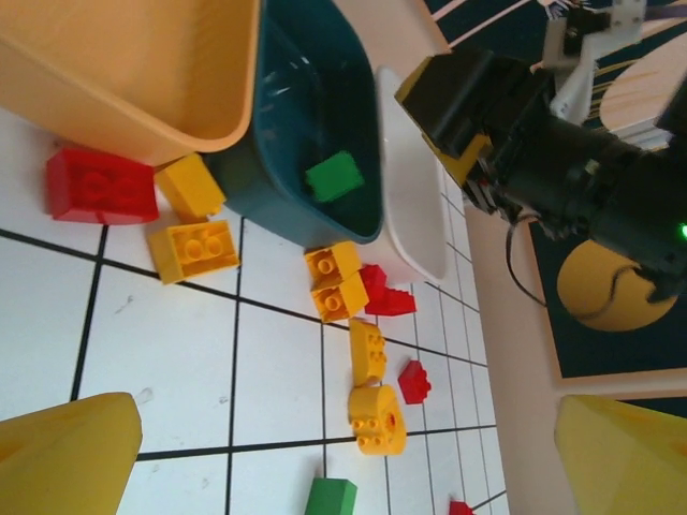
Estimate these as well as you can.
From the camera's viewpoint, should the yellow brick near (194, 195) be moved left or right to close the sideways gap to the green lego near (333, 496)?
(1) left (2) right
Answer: (2)
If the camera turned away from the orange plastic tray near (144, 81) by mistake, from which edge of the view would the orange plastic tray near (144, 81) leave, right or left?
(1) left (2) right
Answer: (1)
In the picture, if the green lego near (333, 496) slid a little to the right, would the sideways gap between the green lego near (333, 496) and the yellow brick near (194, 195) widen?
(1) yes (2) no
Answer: (1)
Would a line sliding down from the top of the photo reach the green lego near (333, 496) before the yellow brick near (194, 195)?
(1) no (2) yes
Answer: (1)
